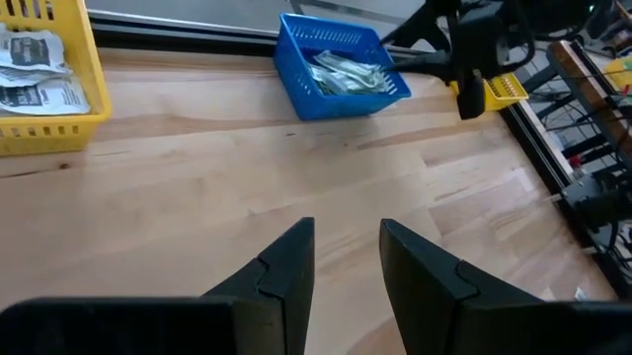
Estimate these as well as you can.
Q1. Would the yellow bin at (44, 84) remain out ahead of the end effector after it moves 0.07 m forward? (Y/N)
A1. Y

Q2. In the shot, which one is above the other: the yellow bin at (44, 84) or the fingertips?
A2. the yellow bin at (44, 84)

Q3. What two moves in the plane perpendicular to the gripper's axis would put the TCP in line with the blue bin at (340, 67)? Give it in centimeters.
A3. right: 1.6 cm and up: 5.2 cm

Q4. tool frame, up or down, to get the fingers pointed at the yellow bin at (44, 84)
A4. up

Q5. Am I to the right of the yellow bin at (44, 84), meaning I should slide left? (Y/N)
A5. Y

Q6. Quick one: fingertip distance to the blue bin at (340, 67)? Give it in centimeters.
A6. about 32.1 cm

